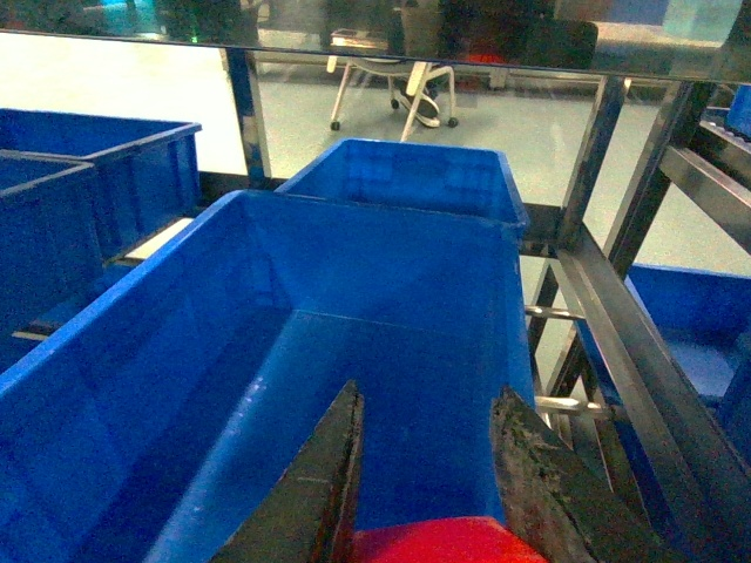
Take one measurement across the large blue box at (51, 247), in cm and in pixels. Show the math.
Physical span: about 20.8 cm
Edges: (51, 161), (51, 306)
Span in pixels = 306 - 161 = 145 px
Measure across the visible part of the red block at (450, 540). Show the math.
Physical span: about 3.0 cm
Edges: (354, 540), (520, 540)
Span in pixels = 520 - 354 = 166 px
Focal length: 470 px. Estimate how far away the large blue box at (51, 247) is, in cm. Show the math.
Distance = focal length * physical span / span in pixels = 470 * 20.8 / 145 = 67.4 cm
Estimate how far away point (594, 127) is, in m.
0.84
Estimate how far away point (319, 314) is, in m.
0.62
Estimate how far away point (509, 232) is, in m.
0.51
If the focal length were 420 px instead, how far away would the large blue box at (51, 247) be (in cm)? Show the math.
Distance = focal length * physical span / span in pixels = 420 * 20.8 / 145 = 60.2 cm
